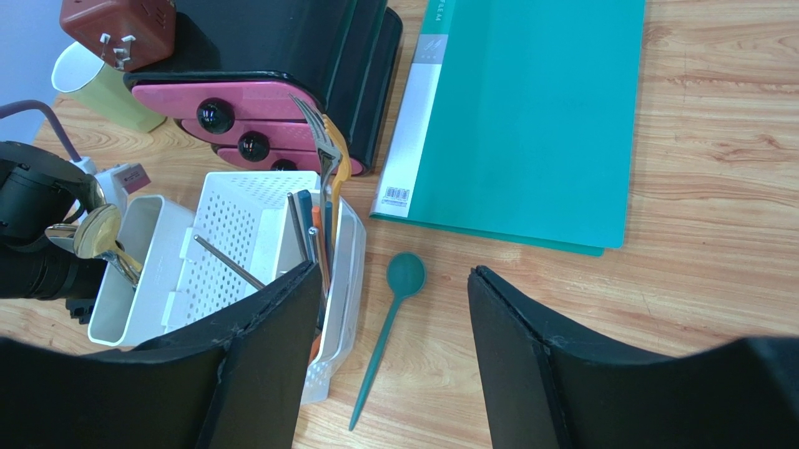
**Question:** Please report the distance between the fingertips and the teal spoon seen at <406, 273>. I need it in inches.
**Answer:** The teal spoon seen at <406, 273> sits 10.1 in from the gripper's fingertips.

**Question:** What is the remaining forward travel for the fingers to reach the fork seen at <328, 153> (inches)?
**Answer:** Ignoring sideways offset, the fork seen at <328, 153> is ahead of the fingertips along the gripper's pointing direction by 5.3 in.

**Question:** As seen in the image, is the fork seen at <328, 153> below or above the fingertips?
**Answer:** In the image, the fork seen at <328, 153> is above the fingertips.

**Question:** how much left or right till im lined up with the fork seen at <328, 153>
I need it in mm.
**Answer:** Seen from the wrist camera, the fork seen at <328, 153> is offset from the fingertips by 46 mm left.

